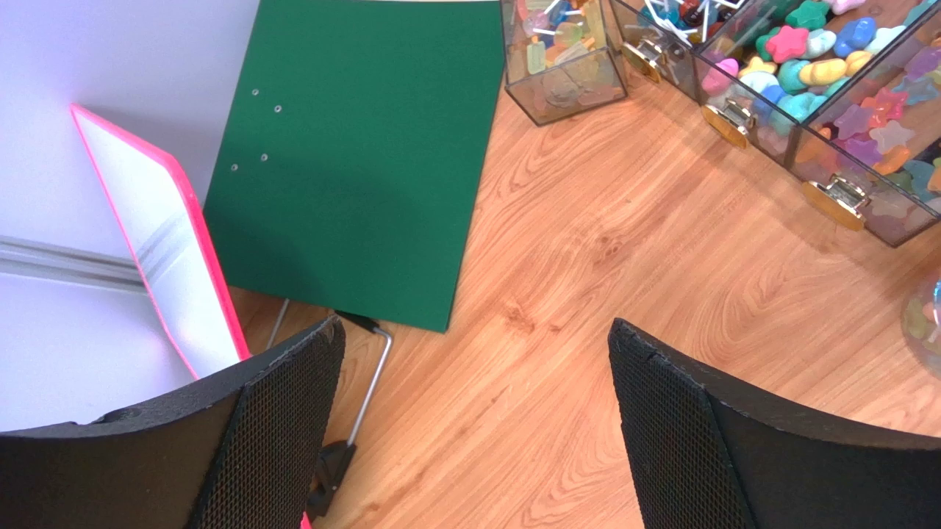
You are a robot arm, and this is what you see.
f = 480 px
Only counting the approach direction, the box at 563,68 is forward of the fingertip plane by 10 inches.
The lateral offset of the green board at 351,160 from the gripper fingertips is 5 inches left.
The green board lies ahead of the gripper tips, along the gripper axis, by 12 inches.
